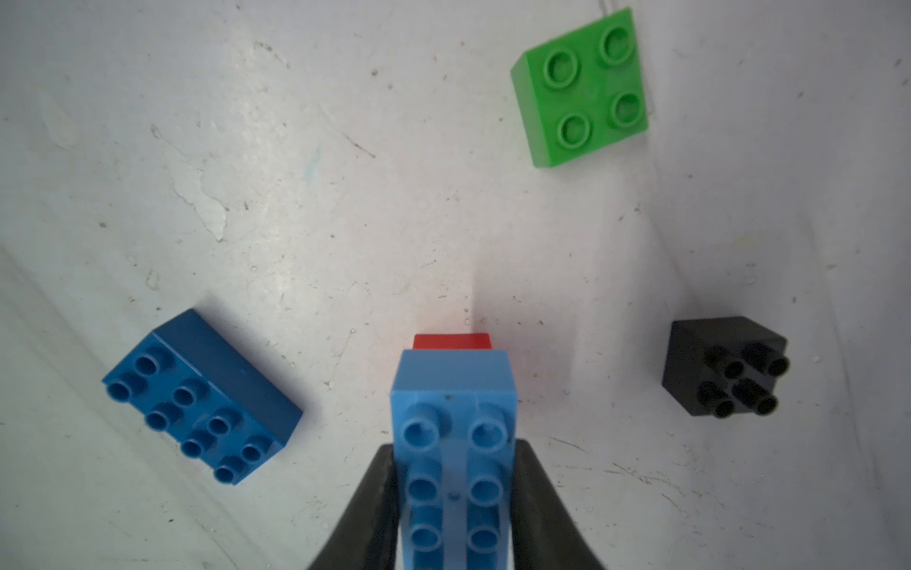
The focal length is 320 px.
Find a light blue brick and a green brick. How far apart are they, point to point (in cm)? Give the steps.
Light blue brick: at (453, 400), depth ≈ 7.2 cm
Green brick: at (577, 78), depth ≈ 9.2 cm
Gap in the image plane ≈ 8.7 cm
Depth gap = 9.2 - 7.2 = 2.0 cm
Straight-line distance = √(gap in the image plane² + depth gap²) = √(8.7² + 2.0²) = 8.9 cm
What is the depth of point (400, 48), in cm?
10.5
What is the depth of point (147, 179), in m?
0.116
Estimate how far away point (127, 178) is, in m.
0.116
